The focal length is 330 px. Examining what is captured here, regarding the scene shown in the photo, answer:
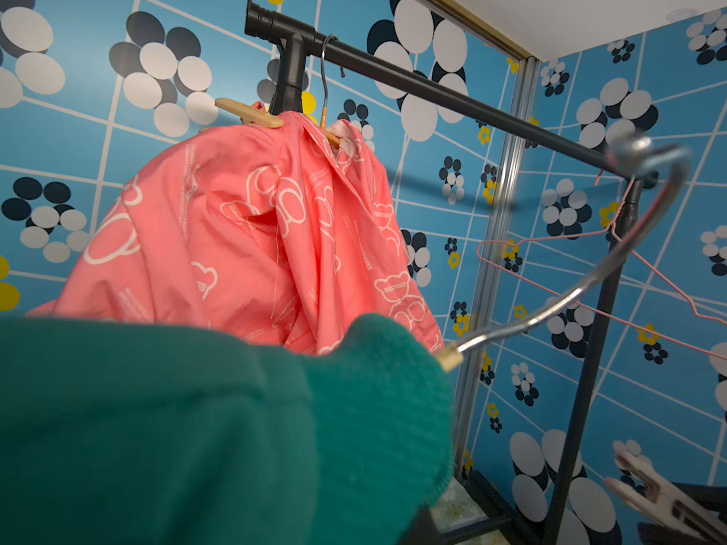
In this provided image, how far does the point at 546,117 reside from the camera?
0.734m

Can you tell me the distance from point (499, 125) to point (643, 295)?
412 millimetres

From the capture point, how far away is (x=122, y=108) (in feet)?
1.347

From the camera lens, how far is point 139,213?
0.159 meters

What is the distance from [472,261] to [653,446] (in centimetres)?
43.8

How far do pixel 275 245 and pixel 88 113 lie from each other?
1.142ft

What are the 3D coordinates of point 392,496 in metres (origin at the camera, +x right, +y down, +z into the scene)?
(0.006, 0.040, 0.068)

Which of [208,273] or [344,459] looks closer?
[344,459]

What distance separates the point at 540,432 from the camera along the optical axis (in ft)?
2.407

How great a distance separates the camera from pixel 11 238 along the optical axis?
386 millimetres

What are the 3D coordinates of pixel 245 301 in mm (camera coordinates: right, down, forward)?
(-85, 19, 241)

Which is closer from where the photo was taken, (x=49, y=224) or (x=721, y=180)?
(x=49, y=224)

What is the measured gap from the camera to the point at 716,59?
1.617 feet

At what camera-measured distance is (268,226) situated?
0.247m

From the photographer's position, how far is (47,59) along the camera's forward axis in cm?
36.5

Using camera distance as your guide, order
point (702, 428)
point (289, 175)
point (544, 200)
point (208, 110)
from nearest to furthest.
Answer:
1. point (289, 175)
2. point (208, 110)
3. point (702, 428)
4. point (544, 200)

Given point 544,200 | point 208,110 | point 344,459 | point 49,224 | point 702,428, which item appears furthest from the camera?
point 544,200

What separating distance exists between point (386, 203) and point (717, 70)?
1.924 feet

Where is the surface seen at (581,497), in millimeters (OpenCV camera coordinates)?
(412, 397, 664)

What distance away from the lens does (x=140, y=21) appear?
1.307 ft

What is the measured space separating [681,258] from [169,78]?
809 mm

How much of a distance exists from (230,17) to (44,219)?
34.6cm

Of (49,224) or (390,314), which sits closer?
(390,314)
